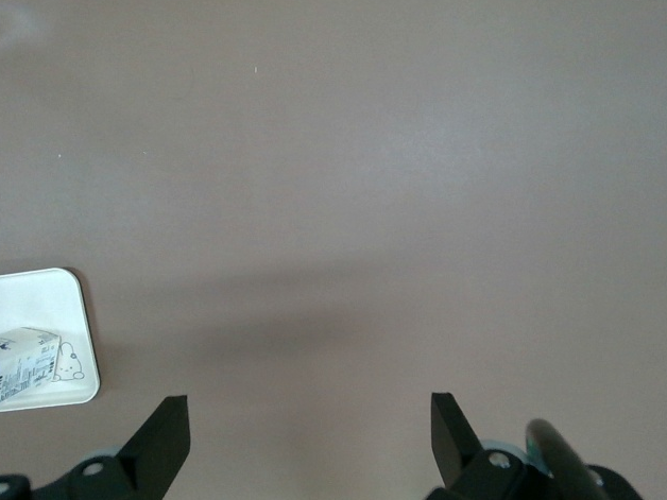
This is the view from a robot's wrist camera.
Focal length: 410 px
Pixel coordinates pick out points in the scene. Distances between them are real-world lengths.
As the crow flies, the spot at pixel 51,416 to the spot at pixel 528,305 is 0.772 meters.
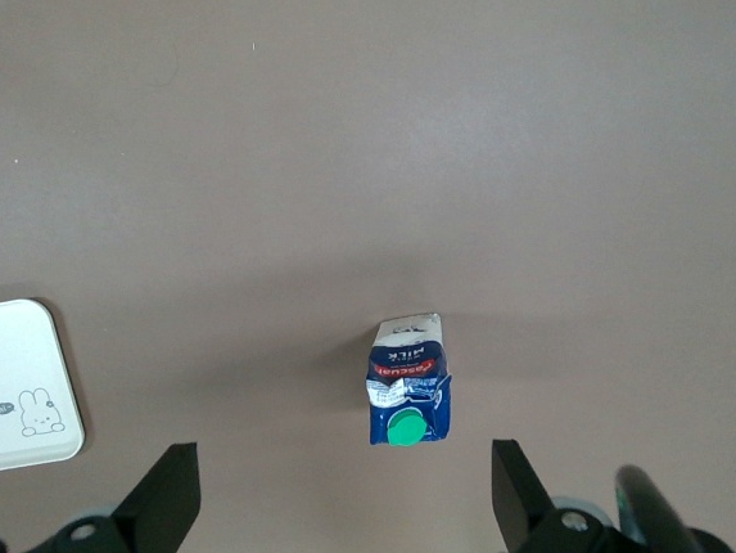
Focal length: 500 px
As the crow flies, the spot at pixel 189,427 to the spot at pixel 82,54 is 0.476 meters.
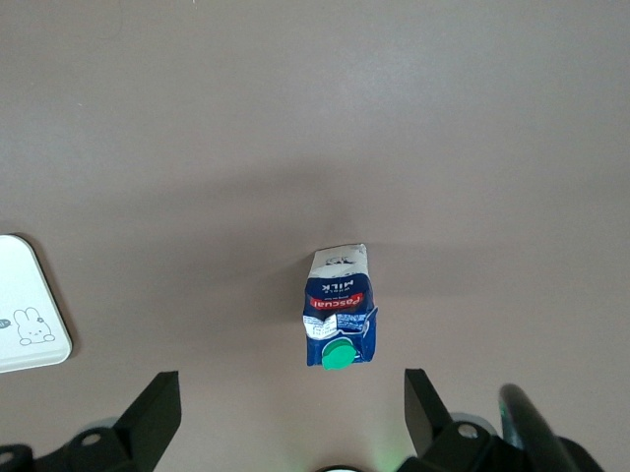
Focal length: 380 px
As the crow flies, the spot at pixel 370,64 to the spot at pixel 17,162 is 0.501 meters.
